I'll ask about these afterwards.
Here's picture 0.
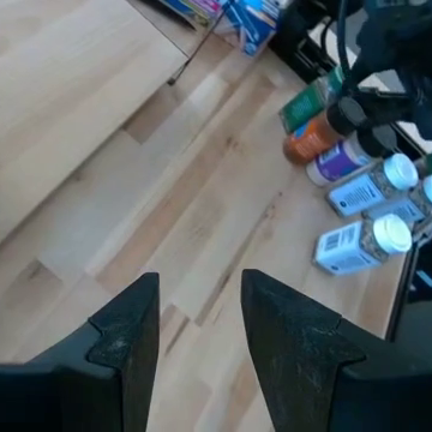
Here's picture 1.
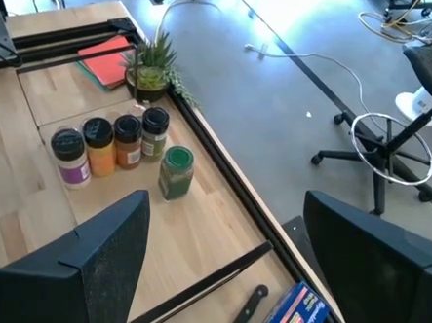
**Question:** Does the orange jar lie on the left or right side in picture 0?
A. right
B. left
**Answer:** A.

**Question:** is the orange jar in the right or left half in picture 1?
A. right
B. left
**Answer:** B.

